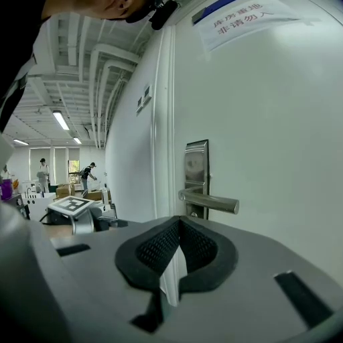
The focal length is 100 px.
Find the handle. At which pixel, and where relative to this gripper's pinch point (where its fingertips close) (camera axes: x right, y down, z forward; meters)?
(209, 201), offset (0.062, 0.004, 0.057)

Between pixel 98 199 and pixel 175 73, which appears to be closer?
pixel 175 73

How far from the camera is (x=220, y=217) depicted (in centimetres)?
20.2

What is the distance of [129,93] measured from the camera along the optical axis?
886 millimetres

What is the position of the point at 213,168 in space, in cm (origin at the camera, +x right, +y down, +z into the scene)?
(9.3, -0.7, 21.5)

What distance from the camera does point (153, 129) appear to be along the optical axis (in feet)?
1.22

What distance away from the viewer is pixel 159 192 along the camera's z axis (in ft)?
1.22

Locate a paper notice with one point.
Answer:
(235, 20)

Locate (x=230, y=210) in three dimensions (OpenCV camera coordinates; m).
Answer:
(0.084, 0.058, 0.129)

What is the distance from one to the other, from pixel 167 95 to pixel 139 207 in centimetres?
62.7

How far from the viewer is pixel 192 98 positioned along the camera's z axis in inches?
9.73

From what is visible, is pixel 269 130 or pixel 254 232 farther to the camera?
pixel 254 232

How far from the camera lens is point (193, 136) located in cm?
25.4

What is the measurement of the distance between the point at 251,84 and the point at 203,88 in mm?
126

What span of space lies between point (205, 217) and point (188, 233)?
0.17 m

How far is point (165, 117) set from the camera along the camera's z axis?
338 mm

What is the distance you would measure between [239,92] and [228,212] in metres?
0.23

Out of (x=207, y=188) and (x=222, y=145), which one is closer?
(x=222, y=145)

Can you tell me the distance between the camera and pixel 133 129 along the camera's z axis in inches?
26.78
